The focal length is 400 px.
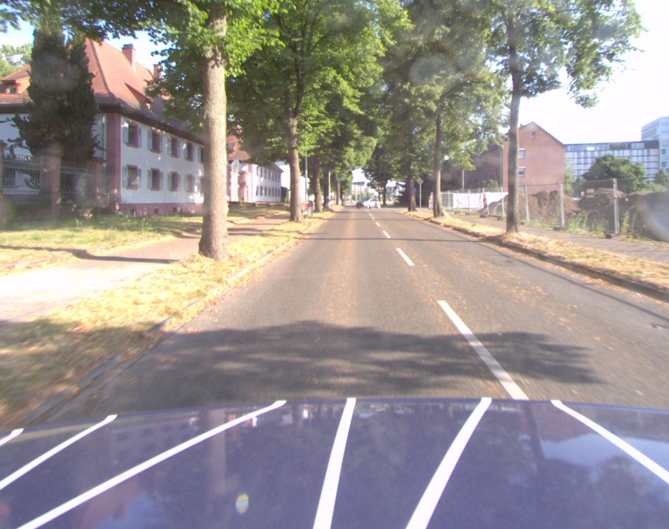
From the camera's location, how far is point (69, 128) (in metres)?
21.4

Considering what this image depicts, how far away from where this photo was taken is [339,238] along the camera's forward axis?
15.8m

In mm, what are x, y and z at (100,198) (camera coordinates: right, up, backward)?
(-13942, 4006, -24154)

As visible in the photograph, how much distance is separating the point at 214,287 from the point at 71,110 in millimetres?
20247

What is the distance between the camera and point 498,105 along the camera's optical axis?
70.4 feet

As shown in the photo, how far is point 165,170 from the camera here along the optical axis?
105 feet

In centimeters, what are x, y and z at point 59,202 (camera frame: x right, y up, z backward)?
(-1412, 326, -2093)

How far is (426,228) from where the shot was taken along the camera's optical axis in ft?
72.6

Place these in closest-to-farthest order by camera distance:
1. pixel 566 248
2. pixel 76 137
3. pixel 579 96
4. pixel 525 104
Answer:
pixel 566 248, pixel 579 96, pixel 525 104, pixel 76 137

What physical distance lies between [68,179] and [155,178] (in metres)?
7.93

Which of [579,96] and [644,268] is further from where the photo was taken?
[579,96]

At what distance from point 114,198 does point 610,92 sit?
88.8 feet

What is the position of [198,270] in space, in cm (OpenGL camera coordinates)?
(-273, -8, -831)

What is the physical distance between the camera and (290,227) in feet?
63.5

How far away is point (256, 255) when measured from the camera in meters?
11.0

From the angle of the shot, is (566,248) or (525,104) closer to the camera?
(566,248)

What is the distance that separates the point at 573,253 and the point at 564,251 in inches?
14.9

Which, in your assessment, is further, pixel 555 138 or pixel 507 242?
pixel 555 138

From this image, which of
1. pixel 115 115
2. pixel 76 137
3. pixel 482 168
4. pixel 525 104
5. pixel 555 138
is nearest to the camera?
pixel 525 104

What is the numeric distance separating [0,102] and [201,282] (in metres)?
27.7

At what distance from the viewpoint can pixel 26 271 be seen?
821cm

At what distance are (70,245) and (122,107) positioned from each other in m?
17.5

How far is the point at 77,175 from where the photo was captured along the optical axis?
22.4 m
